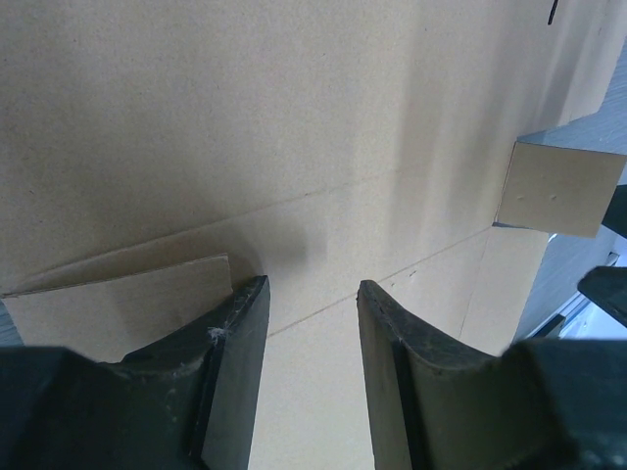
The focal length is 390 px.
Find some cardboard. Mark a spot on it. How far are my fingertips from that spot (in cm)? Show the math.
Where the fingertips would meet: at (308, 280), depth ≈ 14.9 cm
Cardboard: at (558, 190), depth ≈ 23.3 cm
Forward = object depth - fingertip depth = 23.3 - 14.9 = 8.4 cm
Right of the fingertips ≈ 15.2 cm
Down from the fingertips ≈ -4.5 cm
Straight-line distance = √(forward² + right² + down²) = √(8.4² + 15.2² + (-4.5)²) = 17.9 cm
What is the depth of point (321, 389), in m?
0.207
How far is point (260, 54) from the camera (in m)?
0.112
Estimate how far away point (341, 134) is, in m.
0.143
